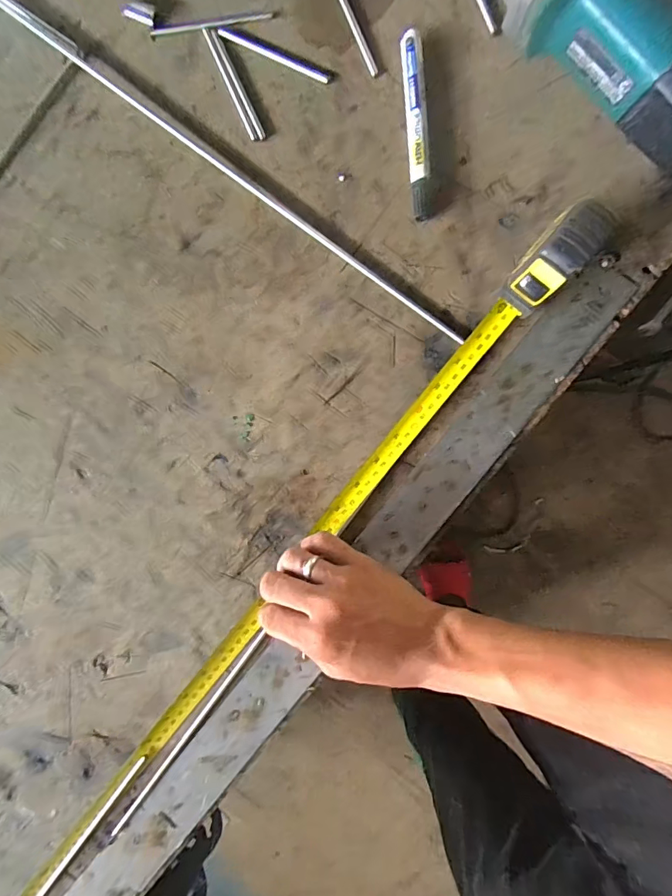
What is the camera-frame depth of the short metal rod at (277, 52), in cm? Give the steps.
Edge pixels: (218, 28), (334, 80)
True span parallel to the image plane ≈ 10.4 cm
Span in the image = sqrt((334 - 218)^2 + (80 - 28)^2) = 127 px
Focal length ≈ 440 px
Depth = focal length * true span / span in the image = 440 * 10.4 / 127 = 36.0 cm
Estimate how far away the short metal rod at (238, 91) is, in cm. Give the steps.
Edge pixels: (208, 28), (260, 141)
True span parallel to the image plane ≈ 10.3 cm
Span in the image = sqrt((260 - 208)^2 + (141 - 28)^2) = 124 px
Depth = focal length * true span / span in the image = 440 * 10.3 / 124 = 36.5 cm
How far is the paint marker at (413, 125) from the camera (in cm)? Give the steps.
Edge pixels: (409, 28), (424, 220)
True span parallel to the image plane ≈ 15.2 cm
Span in the image = sqrt((424 - 409)^2 + (220 - 28)^2) = 193 px
Depth = focal length * true span / span in the image = 440 * 15.2 / 193 = 34.7 cm
